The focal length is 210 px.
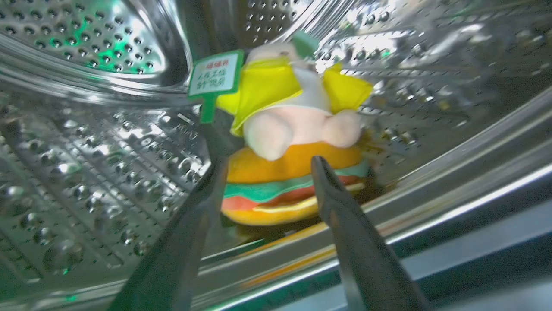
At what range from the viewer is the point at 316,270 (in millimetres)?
108

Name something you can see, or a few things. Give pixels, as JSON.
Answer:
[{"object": "plush toy", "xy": [293, 138]}, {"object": "green tag", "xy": [214, 77]}]

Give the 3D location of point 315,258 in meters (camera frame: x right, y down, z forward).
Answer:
(0.023, 0.059, 0.113)

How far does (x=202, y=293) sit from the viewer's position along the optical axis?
0.363 feet

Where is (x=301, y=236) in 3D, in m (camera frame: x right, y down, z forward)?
(0.017, 0.053, 0.127)

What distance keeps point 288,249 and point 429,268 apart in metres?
0.070

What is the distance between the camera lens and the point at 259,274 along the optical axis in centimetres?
11.3

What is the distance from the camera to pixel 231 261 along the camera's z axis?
122 millimetres

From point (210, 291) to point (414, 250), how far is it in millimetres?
105

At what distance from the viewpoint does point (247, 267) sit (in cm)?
11.7

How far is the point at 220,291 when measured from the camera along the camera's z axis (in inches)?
4.32

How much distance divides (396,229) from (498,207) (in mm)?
42

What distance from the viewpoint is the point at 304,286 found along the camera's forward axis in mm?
107

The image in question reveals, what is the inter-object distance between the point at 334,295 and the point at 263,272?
38mm

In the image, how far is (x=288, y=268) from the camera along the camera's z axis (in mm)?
113
